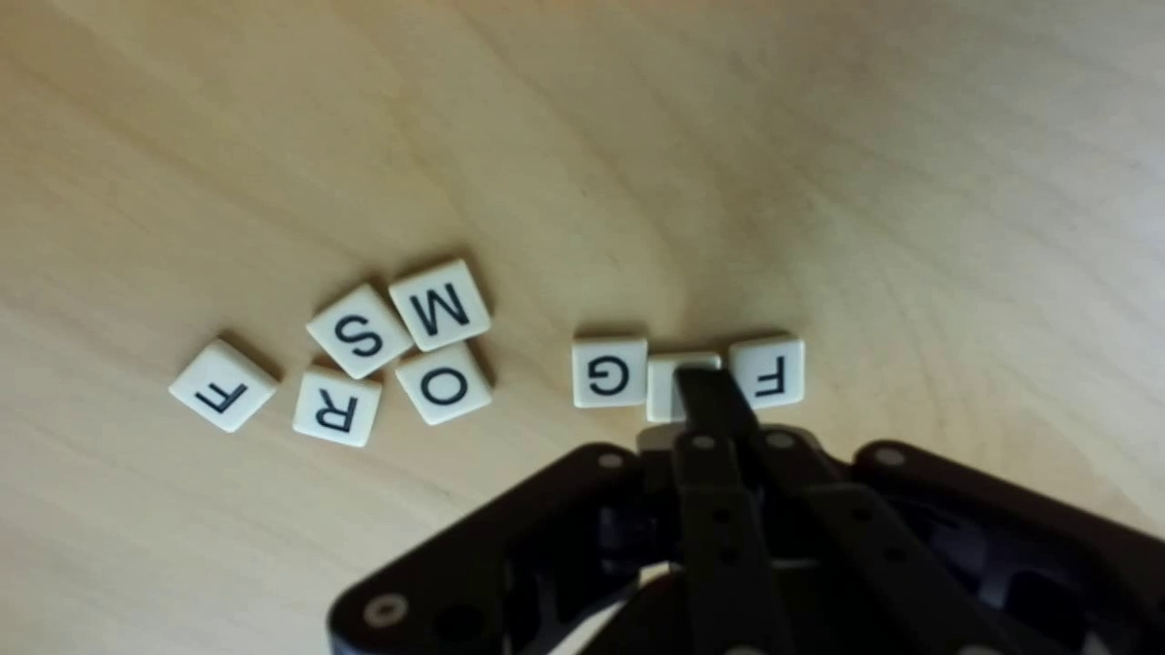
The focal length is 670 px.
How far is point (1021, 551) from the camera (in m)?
0.10
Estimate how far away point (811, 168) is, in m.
0.15
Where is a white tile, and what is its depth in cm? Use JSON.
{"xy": [224, 387], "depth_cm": 16.1}
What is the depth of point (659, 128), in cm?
14.4
